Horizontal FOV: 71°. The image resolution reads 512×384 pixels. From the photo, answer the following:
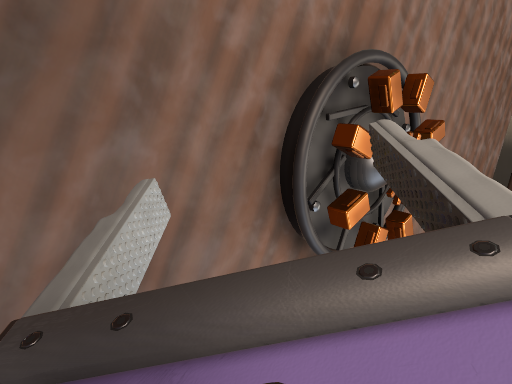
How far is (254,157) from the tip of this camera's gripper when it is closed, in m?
0.22

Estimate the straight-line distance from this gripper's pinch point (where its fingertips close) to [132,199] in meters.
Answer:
0.07

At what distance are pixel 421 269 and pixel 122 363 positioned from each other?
0.06 meters

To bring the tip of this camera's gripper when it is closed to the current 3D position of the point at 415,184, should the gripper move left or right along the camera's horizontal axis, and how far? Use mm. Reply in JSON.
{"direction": "right", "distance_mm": 51}

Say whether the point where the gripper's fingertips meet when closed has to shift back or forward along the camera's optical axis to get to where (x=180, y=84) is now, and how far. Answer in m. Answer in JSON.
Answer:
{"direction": "forward", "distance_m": 0.138}

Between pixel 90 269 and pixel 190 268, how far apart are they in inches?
10.21

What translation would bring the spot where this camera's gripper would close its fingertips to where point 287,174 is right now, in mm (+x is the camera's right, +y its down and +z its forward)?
(33, -10, 237)

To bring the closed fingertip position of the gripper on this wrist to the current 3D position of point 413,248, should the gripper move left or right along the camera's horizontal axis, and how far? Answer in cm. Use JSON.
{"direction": "right", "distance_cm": 2.7}

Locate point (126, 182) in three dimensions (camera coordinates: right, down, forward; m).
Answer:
(-0.112, -0.008, 0.308)

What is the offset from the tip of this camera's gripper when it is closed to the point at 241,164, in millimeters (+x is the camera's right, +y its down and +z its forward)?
(-20, -20, 204)

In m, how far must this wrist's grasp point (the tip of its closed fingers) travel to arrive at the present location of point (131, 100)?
0.17

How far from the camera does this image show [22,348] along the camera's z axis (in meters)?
0.07

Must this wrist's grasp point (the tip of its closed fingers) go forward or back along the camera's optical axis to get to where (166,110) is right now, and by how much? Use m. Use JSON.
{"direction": "forward", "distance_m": 0.134}

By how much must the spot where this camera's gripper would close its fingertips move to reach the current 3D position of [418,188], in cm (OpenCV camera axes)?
(5.2, 0.9, -6.3)

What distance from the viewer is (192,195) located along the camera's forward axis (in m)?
0.36

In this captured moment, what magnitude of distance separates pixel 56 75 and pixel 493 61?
36.68 inches

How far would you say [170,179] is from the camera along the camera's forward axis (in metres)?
0.34

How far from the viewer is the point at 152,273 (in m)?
0.34

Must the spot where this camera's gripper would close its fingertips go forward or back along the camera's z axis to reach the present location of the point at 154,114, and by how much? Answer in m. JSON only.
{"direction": "forward", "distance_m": 0.128}

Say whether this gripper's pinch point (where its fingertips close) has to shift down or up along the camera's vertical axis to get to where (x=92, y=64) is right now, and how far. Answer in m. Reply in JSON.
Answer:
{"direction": "up", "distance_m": 0.087}
